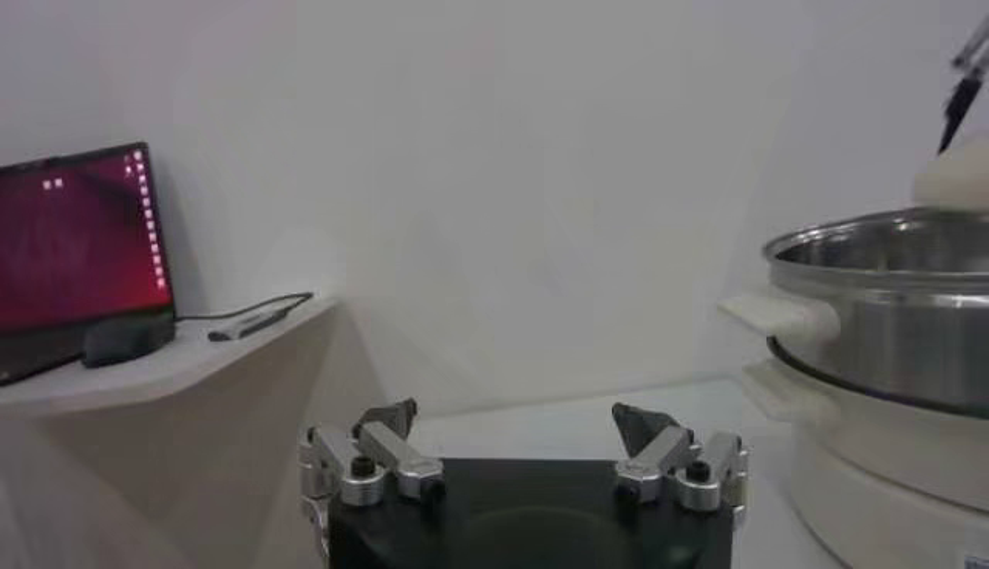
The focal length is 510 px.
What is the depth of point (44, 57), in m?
0.72
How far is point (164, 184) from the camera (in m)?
0.74
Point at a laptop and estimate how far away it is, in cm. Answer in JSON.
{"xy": [84, 260], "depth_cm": 73.9}
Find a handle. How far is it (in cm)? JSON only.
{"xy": [798, 319], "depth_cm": 31.1}
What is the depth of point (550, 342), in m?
0.72
